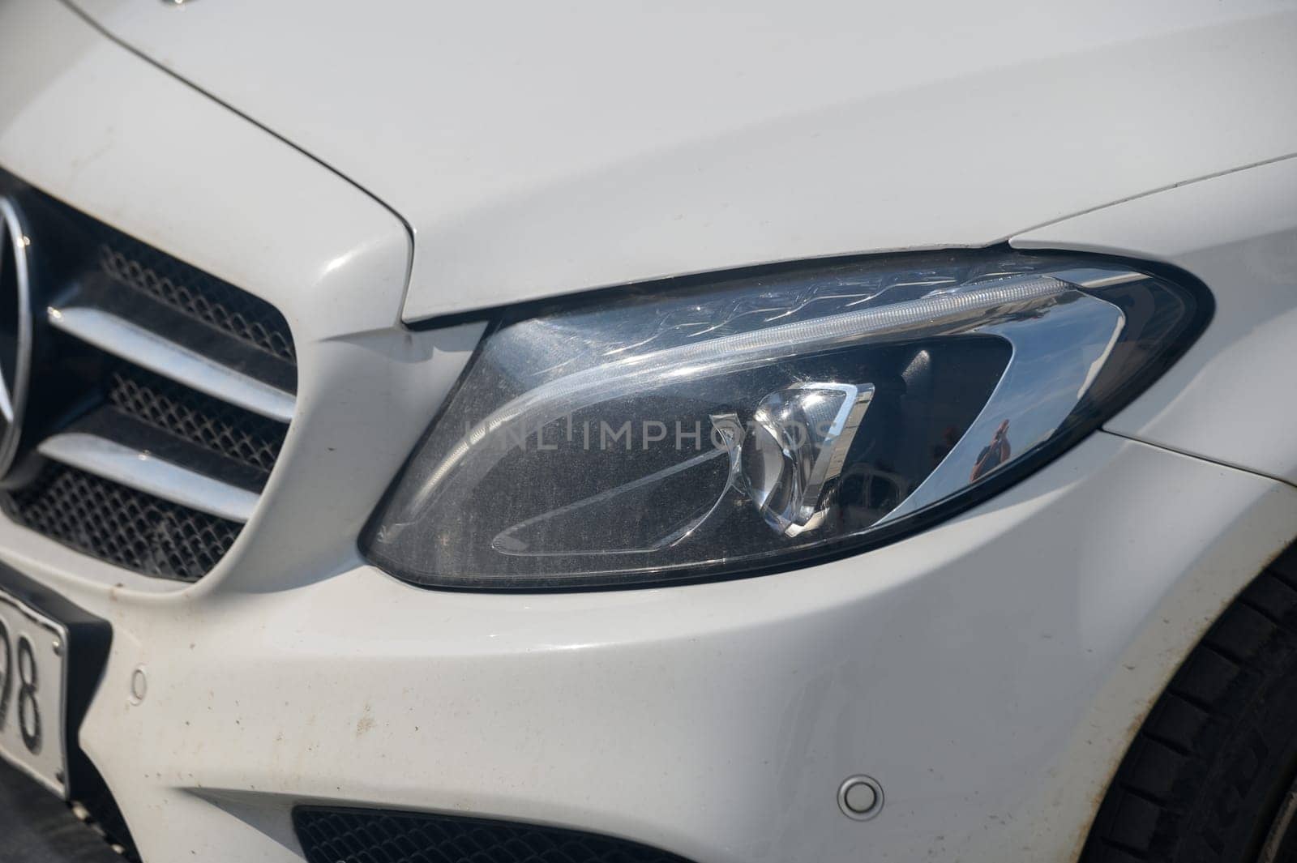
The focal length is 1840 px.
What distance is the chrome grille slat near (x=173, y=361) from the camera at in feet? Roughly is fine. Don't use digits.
four feet
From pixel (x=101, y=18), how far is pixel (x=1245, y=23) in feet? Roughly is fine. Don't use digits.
three feet
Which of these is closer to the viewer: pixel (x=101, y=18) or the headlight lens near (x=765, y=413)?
the headlight lens near (x=765, y=413)
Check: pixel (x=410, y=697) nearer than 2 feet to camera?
no
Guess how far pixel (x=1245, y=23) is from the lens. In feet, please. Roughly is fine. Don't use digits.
four feet
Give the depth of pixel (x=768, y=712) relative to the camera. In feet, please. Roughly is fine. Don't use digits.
four feet
